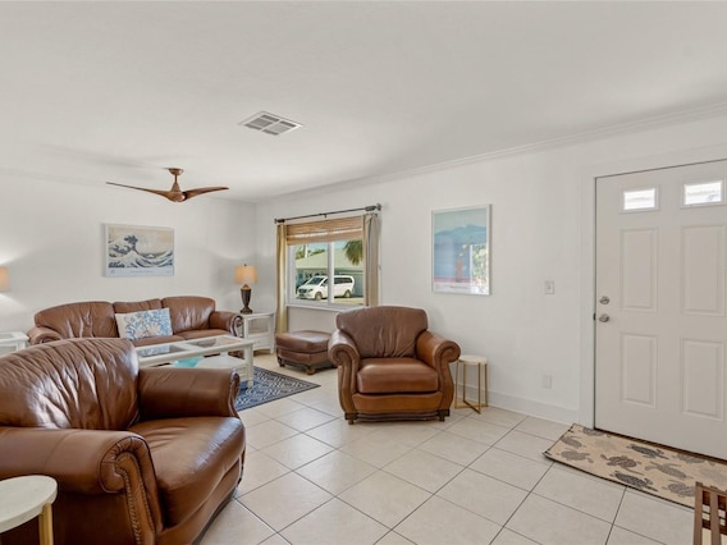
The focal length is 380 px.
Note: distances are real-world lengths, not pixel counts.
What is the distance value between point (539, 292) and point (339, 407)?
2142mm

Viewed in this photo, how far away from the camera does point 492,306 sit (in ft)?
12.1

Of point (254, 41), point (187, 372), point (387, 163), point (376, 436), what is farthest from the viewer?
point (387, 163)

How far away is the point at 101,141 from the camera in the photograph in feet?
10.6

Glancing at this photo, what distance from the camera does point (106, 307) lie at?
15.1ft

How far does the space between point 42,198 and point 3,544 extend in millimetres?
4294

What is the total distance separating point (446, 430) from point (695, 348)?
1.89 meters

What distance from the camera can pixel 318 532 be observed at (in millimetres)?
1902

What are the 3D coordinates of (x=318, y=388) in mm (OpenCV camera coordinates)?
(-508, 1297, 4229)

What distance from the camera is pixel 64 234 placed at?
15.0ft

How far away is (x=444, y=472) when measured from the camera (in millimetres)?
2463

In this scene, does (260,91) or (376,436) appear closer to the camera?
(260,91)

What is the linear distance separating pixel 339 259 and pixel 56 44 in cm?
391

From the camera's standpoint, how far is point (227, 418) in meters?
2.14

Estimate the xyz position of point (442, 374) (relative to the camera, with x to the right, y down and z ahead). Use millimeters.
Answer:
(677, 872, 3241)

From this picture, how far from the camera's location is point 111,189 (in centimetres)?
494

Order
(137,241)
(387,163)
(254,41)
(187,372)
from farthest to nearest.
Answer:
1. (137,241)
2. (387,163)
3. (187,372)
4. (254,41)

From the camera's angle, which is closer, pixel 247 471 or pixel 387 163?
pixel 247 471

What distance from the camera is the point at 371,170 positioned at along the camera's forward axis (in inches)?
169

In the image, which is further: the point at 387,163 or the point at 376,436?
the point at 387,163

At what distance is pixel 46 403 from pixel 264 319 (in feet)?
14.3

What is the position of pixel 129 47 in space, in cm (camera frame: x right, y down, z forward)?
(-117, -113, 189)

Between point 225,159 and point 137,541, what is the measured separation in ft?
10.7
